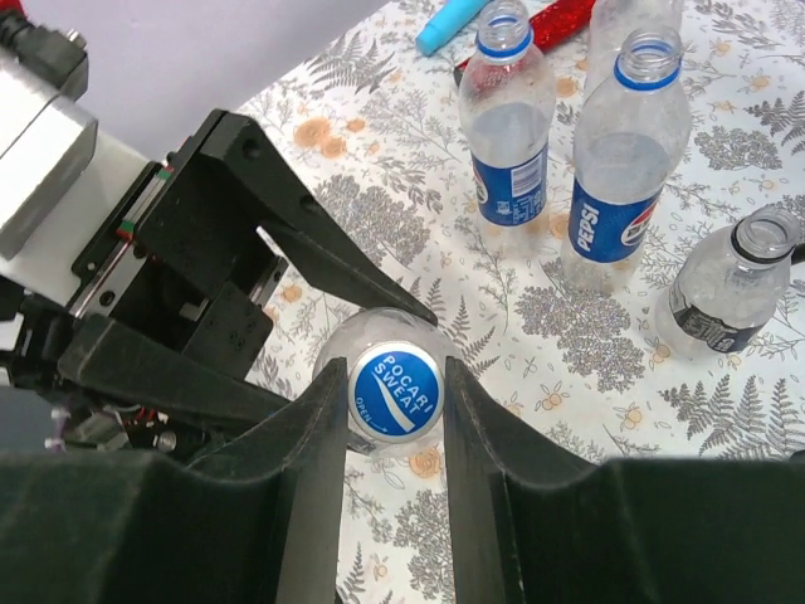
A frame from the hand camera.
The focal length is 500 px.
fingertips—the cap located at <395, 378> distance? 0.3 in.
